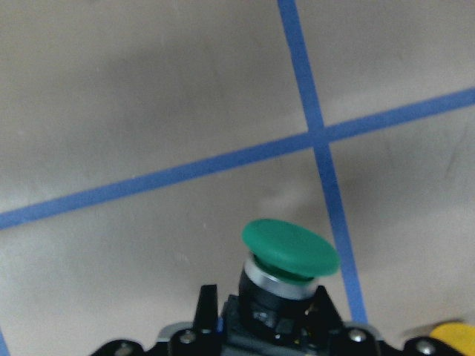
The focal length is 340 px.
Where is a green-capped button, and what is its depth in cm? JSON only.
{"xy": [284, 246], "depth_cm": 13.9}
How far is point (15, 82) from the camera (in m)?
0.209
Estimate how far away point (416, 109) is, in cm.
20.7
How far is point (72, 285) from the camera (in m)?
0.226
